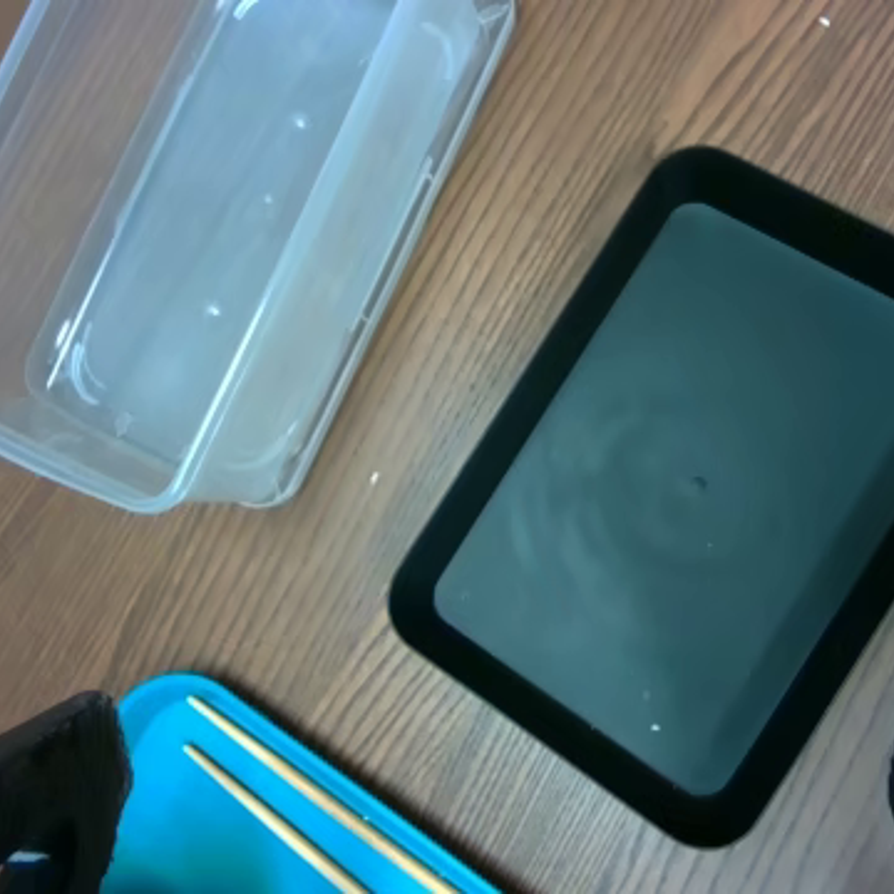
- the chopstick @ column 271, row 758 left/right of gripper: left
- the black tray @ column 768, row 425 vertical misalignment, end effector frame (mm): down by 81
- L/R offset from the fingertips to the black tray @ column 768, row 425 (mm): right by 124
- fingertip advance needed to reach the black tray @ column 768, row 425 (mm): 282
